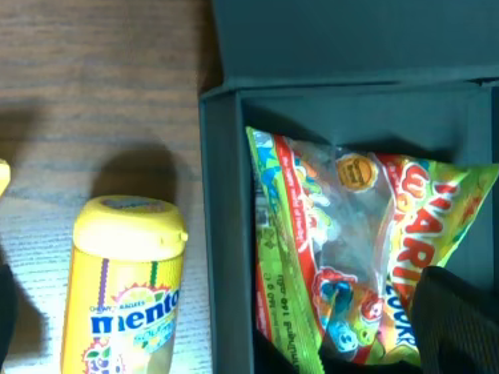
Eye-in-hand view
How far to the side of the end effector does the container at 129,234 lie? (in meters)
0.037 m to the left

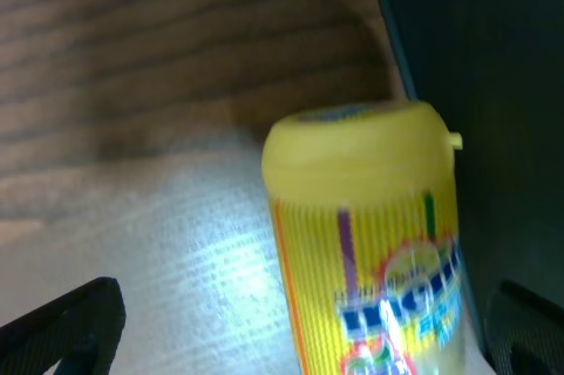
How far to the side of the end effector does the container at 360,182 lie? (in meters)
0.015 m to the right

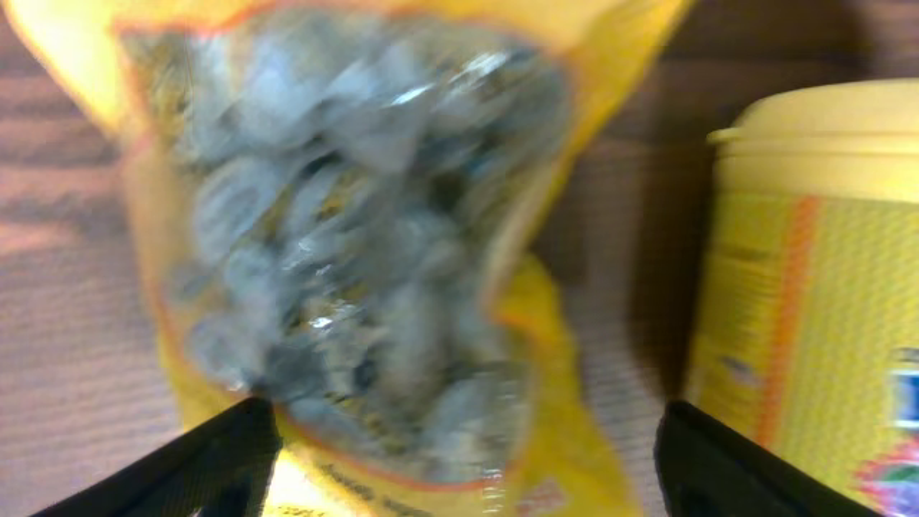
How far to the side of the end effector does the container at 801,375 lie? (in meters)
0.063 m to the right

